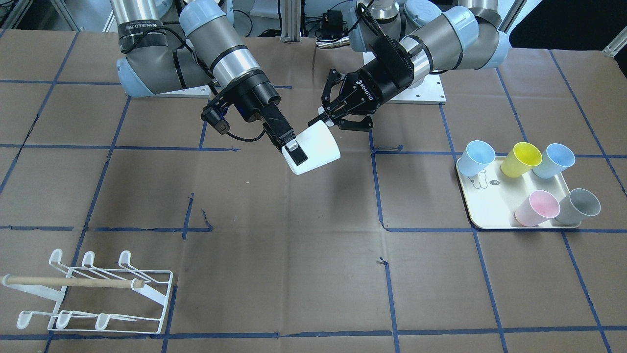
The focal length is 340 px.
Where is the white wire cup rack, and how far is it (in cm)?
(144, 309), 74.6 cm
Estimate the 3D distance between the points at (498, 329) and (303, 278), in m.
0.448
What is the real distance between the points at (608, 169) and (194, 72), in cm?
114.9
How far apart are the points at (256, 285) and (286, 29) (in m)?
0.837
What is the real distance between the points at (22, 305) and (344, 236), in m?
0.728
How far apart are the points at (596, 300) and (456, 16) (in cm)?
73.4
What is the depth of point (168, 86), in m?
0.659
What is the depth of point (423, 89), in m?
1.098
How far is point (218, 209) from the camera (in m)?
0.873
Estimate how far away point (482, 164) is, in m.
0.905
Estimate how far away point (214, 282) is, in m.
0.782
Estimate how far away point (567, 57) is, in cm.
123.0
